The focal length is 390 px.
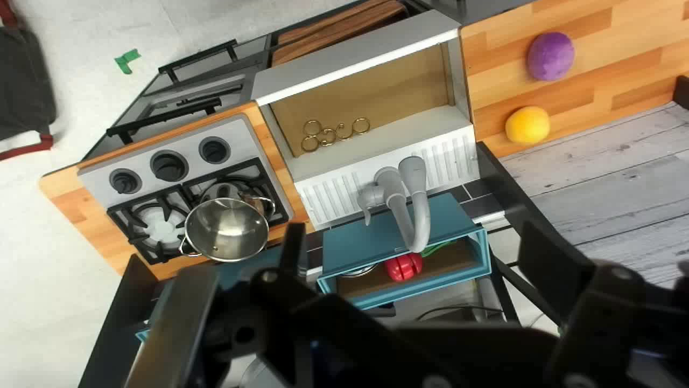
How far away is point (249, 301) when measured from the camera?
111 mm

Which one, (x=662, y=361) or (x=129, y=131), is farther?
(x=129, y=131)

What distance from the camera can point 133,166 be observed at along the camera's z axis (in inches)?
24.76

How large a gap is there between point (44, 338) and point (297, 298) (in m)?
2.081

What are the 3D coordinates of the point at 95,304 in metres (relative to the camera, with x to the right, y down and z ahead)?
(-1.003, 0.438, 1.588)

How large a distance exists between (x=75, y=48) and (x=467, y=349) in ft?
4.357

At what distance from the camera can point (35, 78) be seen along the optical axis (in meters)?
1.054

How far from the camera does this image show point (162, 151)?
0.621 metres

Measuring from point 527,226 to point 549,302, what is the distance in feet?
0.105

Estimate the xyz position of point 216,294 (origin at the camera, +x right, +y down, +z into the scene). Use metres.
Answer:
(-0.035, 0.027, 0.107)

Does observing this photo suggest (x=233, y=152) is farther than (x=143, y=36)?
No

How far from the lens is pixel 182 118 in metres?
0.676

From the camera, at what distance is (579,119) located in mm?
670

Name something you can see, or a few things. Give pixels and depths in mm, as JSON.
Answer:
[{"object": "sink ledge", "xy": [450, 159], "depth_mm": 694}, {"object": "yellow ball", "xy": [527, 125], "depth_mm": 637}, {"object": "tap nozzle", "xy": [399, 210], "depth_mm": 623}]

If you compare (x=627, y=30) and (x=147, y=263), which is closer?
(x=627, y=30)

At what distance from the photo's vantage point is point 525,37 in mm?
586

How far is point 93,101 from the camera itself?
3.812 feet

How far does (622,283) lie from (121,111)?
133.8 cm
